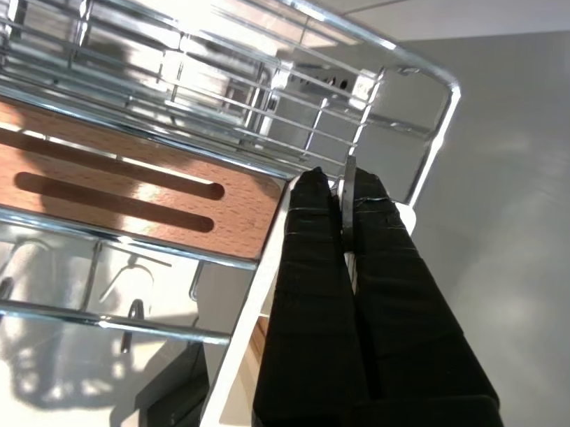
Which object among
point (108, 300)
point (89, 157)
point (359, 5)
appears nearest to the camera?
point (89, 157)

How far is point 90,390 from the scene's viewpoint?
0.907 meters

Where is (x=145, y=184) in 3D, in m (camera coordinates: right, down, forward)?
(-0.064, -0.013, 0.211)

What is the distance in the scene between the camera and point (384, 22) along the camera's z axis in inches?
24.37

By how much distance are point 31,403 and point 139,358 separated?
0.214 m

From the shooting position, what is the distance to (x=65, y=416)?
90.9 cm

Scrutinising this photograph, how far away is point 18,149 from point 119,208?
0.154 feet

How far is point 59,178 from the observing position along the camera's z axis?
200 millimetres

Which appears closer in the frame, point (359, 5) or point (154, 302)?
point (359, 5)

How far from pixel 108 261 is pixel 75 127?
0.683m

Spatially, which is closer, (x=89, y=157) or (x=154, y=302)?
(x=89, y=157)

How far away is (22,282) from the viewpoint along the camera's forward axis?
2.620 ft

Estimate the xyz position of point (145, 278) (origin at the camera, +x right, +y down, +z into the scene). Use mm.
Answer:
(-262, 121, 859)

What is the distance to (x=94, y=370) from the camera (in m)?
0.890

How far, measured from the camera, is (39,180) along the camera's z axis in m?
0.198

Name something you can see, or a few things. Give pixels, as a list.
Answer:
- spoon (350, 202)

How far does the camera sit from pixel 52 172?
0.199 metres

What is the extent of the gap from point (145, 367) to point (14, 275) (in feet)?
0.986
